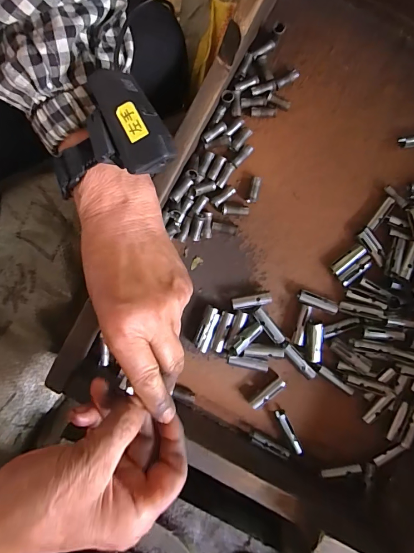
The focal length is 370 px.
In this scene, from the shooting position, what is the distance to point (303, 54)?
33.5 centimetres

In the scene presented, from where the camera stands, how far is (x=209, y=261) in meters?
0.356

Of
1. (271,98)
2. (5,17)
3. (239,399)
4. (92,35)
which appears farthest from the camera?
(239,399)

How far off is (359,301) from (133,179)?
23.6 centimetres

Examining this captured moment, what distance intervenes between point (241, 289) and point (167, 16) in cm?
26.0

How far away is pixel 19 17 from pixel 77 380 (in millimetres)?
269

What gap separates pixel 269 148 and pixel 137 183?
15.5 centimetres

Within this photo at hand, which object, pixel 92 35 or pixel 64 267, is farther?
pixel 64 267

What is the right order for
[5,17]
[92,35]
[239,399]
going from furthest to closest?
1. [239,399]
2. [92,35]
3. [5,17]

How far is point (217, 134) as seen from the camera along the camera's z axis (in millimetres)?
326

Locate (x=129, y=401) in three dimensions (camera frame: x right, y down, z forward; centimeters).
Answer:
(-5.3, 7.7, 26.3)

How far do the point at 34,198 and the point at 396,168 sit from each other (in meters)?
0.352

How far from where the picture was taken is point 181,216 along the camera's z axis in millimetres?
340

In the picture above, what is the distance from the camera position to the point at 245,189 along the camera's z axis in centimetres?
35.0

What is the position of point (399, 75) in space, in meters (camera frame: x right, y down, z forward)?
(0.192, -0.204, 0.342)

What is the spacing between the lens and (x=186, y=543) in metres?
0.336

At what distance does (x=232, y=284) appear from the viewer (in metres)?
0.360

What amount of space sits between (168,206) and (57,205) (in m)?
0.107

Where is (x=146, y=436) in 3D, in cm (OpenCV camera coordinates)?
(-4.4, 10.7, 28.4)

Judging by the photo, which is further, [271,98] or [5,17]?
[271,98]

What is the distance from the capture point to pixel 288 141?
1.137ft

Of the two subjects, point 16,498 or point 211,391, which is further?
point 211,391

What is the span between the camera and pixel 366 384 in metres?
0.353
